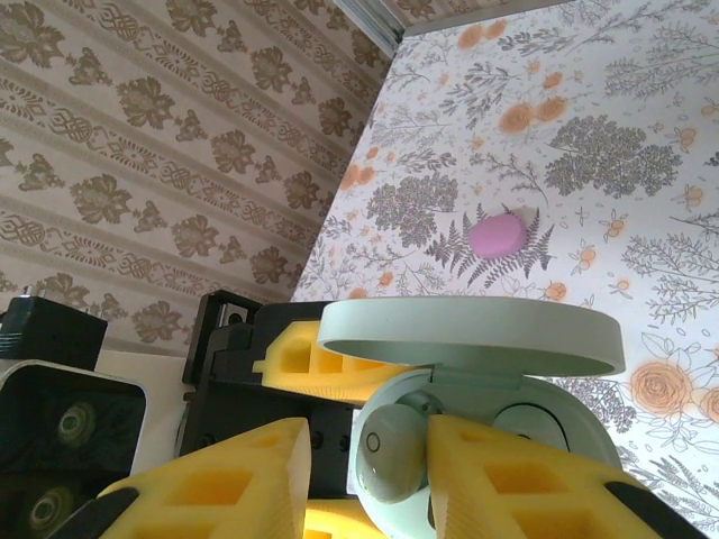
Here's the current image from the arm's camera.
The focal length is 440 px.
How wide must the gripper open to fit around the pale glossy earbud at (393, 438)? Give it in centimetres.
around 1.4 centimeters
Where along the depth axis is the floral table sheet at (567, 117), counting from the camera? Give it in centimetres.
around 47.2 centimeters
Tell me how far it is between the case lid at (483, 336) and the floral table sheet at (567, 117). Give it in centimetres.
around 48.4 centimeters
